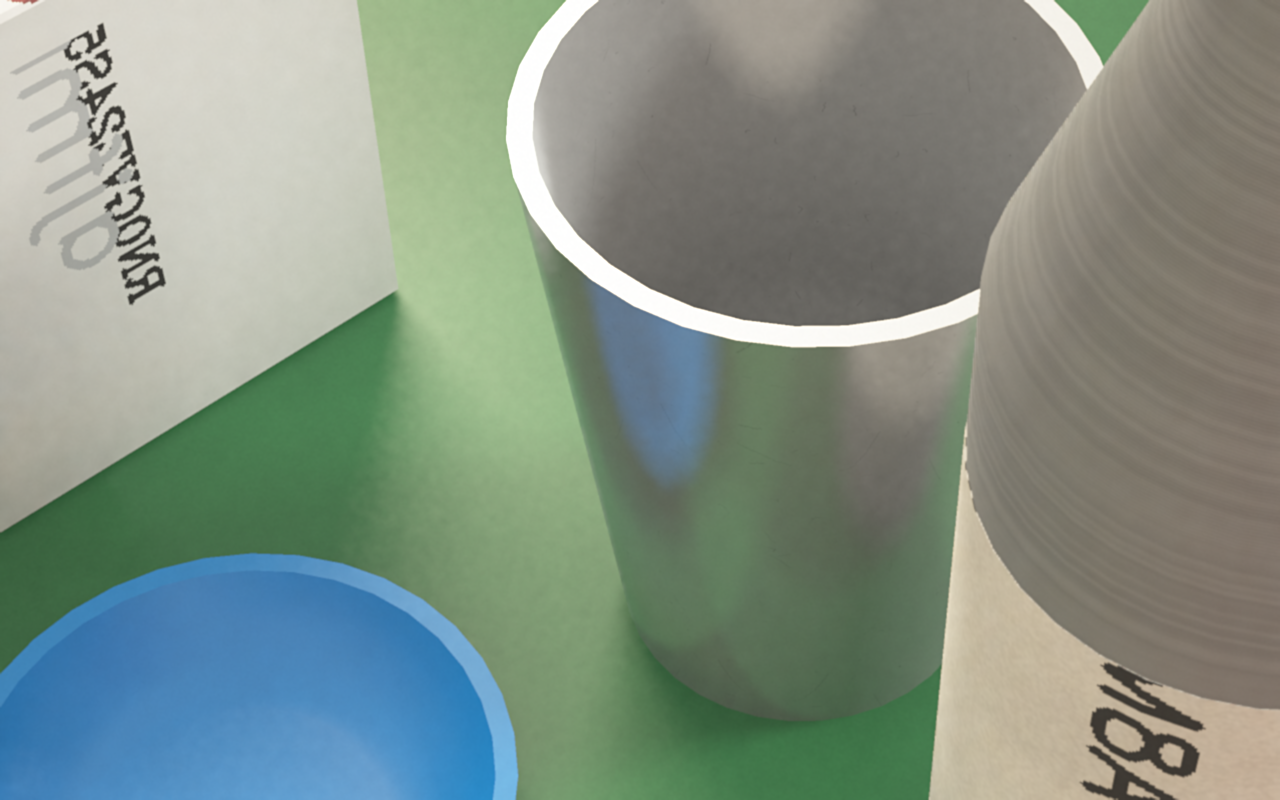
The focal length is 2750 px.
The estimated depth of the cup at <794, 219> from the camera is 394 millimetres.
The estimated depth of the spot at <1082, 419> from the camera is 246 millimetres.
The estimated depth of the spot at <805, 196> from the camera is 391 millimetres.
The estimated depth of the spot at <237, 773> from the camera is 387 millimetres.
The estimated depth of the spot at <865, 147> from the camera is 383 millimetres.
